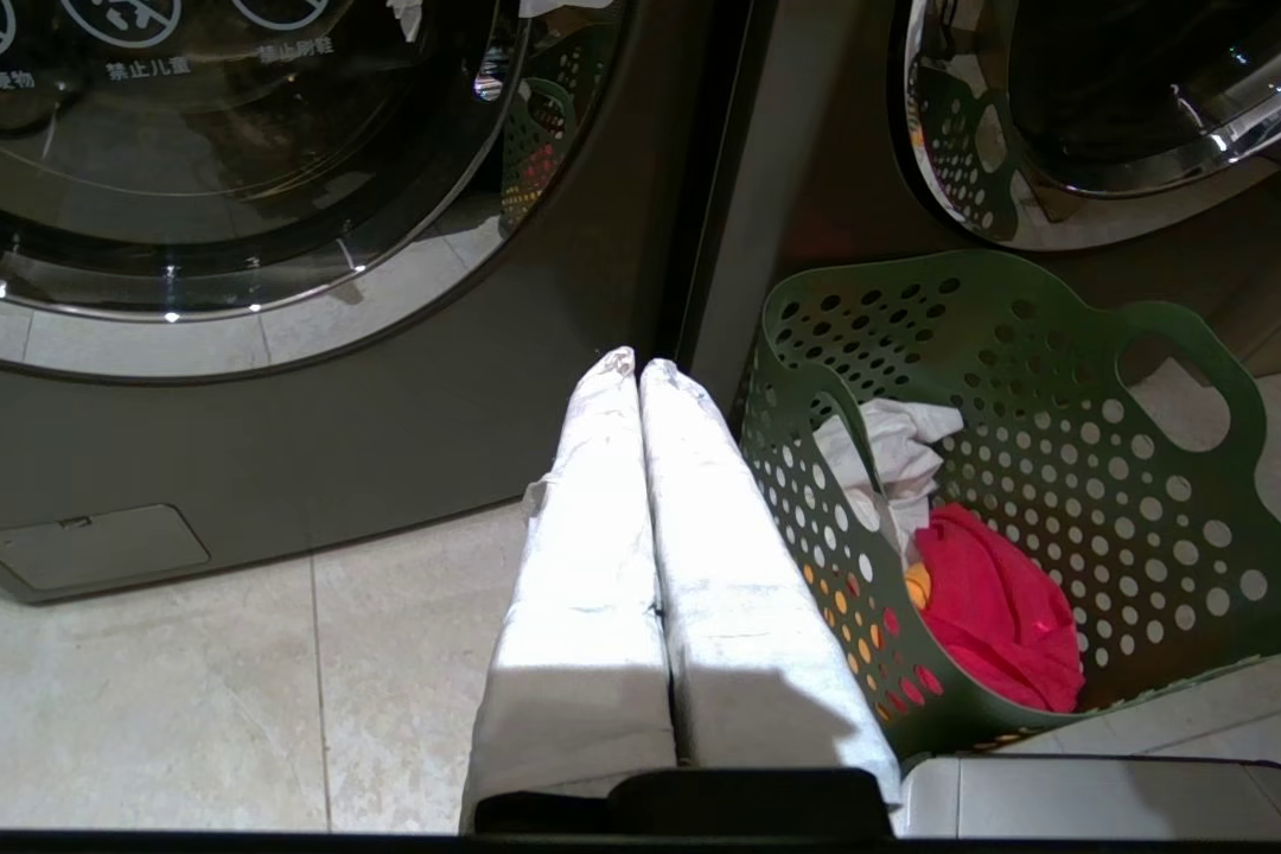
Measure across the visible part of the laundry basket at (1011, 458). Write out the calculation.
Actual size ~ 39.5 cm
Edge pixels: (948, 253), (1091, 713)
Size in pixels = sqrt((1091 - 948)**2 + (713 - 253)**2) = 482 px
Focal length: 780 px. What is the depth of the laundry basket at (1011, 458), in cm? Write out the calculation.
Distance = focal length * actual size / size in pixels = 780 * 39.5 / 482 = 63.9 cm
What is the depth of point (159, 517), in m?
0.680
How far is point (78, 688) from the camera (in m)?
0.726
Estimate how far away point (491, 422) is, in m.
0.713
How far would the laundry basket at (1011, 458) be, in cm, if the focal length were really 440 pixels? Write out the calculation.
Distance = focal length * actual size / size in pixels = 440 * 39.5 / 482 = 36.1 cm
